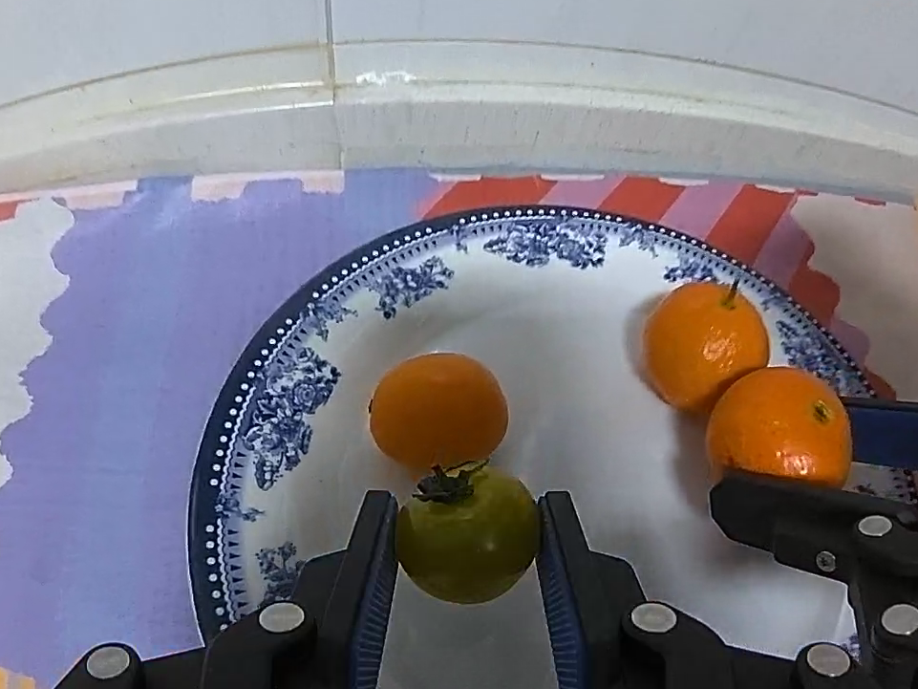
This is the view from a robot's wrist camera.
Question: Grasp planning: width of the greenish tomato at (x=470, y=531) (millimetres)? No need to be exact.
Answer: 25

Question: Along the viewing direction, how far away is the greenish tomato at (x=470, y=531) (millimetres)? No need to be exact.
Answer: 101

Question: Distance of the greenish tomato at (x=470, y=531) relative to the orange at (x=703, y=337) (millimetres)? No need to be exact.
Answer: 92

